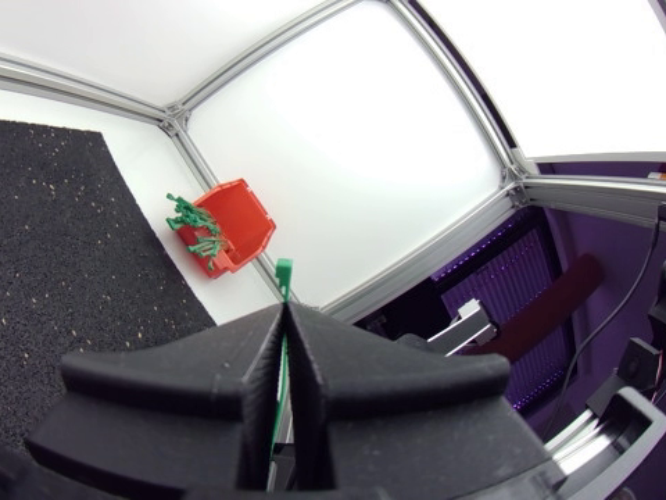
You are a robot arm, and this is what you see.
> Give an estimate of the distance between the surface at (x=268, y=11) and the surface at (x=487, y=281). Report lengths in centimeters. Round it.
272 centimeters
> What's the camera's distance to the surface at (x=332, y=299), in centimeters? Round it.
89 centimeters
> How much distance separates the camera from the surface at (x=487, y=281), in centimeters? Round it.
264 centimeters
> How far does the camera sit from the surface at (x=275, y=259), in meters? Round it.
0.86 meters
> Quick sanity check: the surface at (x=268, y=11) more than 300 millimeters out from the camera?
yes
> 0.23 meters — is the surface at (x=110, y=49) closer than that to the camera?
no
